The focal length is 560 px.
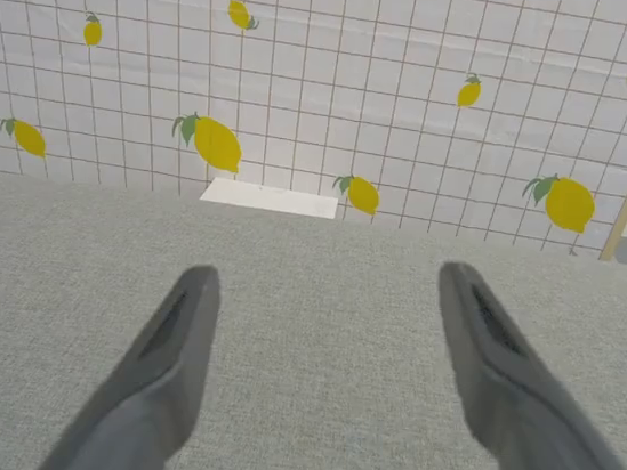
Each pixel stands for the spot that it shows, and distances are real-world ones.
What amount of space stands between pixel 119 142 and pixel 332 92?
33.8 cm

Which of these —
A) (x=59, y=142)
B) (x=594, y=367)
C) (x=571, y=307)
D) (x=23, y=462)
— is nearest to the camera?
(x=23, y=462)

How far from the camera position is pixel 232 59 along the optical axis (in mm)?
778

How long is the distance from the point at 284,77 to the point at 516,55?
1.007 ft

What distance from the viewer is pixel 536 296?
35.0 centimetres

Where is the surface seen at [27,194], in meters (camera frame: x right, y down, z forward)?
(-0.198, -0.028, 0.385)

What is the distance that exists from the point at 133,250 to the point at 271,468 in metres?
0.17

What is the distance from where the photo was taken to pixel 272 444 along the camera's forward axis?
8.84 inches

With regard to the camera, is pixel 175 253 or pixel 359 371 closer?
pixel 359 371

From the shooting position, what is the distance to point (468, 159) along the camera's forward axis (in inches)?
31.69

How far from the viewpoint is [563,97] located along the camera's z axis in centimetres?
74.7

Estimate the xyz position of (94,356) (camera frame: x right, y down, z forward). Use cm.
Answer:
(-9.9, 5.5, 25.1)

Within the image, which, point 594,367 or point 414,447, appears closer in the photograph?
point 414,447

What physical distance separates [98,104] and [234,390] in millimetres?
703

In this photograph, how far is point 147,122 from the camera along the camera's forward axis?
0.84 m

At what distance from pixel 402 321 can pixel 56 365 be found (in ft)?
0.57

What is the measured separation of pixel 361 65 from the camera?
30.03 inches

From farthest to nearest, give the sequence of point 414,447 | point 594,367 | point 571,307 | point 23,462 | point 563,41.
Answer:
point 563,41 → point 571,307 → point 594,367 → point 414,447 → point 23,462

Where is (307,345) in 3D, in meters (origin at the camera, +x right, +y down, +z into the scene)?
(-0.003, 0.055, 0.279)

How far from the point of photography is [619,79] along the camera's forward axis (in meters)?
0.73

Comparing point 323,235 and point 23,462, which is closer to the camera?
point 23,462

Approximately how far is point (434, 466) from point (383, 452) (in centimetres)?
2.1

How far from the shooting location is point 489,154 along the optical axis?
797 millimetres
